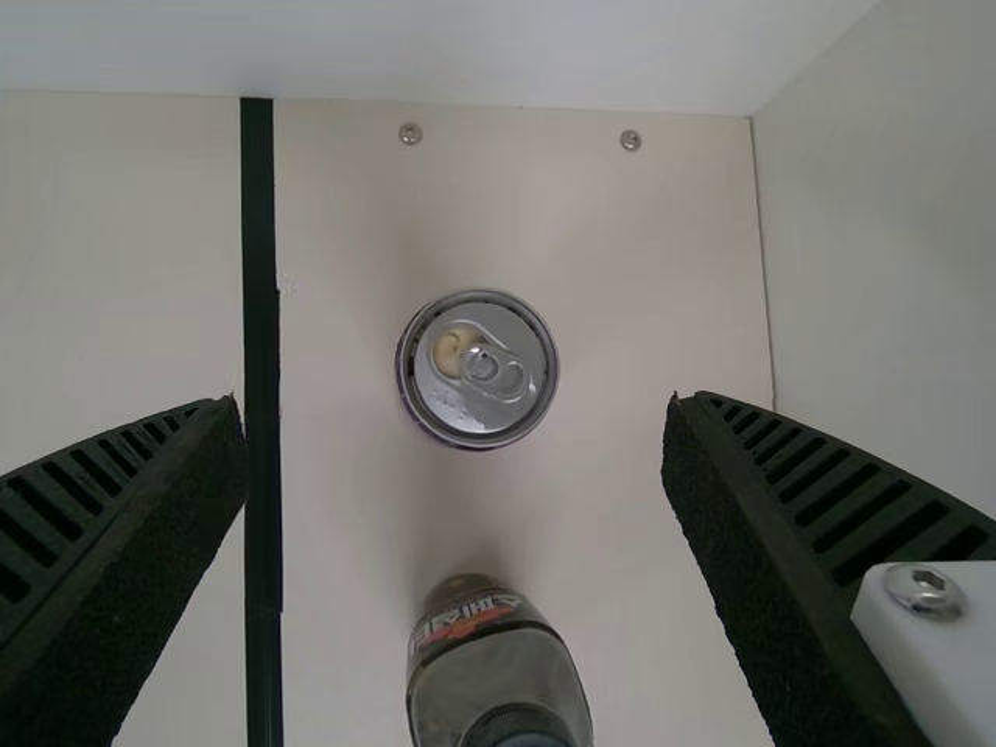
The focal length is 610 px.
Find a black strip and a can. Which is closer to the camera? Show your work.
Black strip: at (260, 296), depth: about 34.4 cm
Can: at (475, 361), depth: about 20.8 cm
Compare the depths: 20.8 < 34.4
Closer: can
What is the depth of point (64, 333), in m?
0.327
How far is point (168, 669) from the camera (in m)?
0.319
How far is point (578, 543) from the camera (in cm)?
35.9
